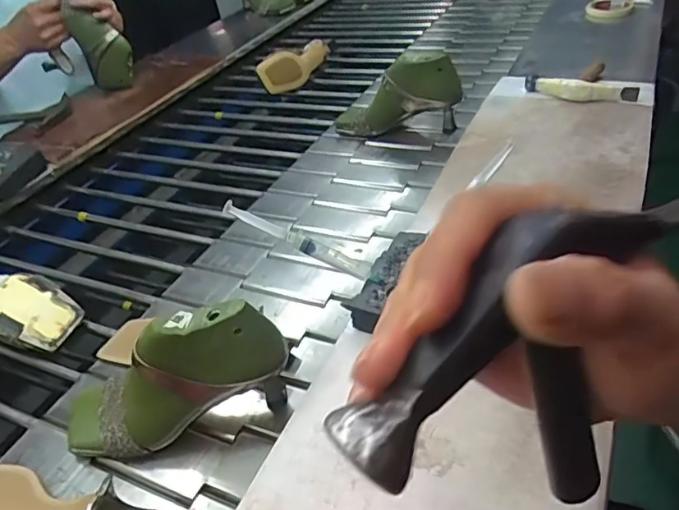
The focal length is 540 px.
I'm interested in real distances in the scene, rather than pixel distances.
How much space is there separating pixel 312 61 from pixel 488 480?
3.658 ft

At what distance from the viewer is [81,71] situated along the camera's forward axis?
4.381 feet

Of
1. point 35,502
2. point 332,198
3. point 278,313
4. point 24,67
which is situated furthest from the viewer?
point 24,67

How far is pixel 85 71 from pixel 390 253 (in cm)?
111.7

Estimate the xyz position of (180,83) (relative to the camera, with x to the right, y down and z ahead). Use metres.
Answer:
(-0.395, -0.429, 1.374)

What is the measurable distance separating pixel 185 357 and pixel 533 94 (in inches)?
26.86

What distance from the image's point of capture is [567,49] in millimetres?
1086

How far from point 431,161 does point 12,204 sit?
721 millimetres

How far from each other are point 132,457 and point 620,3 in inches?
50.32

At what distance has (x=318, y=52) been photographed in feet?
4.21

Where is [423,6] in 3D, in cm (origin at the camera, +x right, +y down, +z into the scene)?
(25.6, -75.1, 161.4)

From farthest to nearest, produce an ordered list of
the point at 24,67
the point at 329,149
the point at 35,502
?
the point at 24,67
the point at 329,149
the point at 35,502

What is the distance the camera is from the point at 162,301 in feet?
2.34

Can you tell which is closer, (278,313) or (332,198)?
(278,313)

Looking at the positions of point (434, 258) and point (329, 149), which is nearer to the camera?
point (434, 258)

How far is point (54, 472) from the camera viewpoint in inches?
21.01

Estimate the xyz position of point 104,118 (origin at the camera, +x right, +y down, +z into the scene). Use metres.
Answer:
(-0.542, -0.316, 1.285)

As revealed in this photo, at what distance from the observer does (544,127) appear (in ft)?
2.56

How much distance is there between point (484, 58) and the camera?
45.79 inches

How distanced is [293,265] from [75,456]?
0.32 metres

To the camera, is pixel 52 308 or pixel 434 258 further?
pixel 52 308

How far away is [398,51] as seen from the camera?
133.1 cm

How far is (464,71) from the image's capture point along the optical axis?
112.9cm
